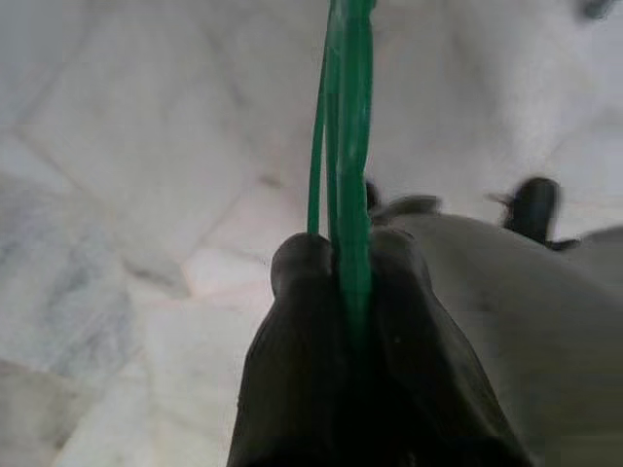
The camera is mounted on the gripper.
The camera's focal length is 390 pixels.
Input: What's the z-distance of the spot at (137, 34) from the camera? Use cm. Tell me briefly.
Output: Depth: 55.7 cm.
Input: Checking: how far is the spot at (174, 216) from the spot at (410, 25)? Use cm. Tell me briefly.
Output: Around 45.0 cm.
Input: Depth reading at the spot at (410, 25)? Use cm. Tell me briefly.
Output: 53.8 cm from the camera.
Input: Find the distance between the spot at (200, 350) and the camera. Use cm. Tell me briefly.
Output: Roughly 68.4 cm.
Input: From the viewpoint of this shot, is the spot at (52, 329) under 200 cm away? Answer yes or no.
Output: Yes
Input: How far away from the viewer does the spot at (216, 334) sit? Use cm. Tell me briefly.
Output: 67.5 cm, roughly.
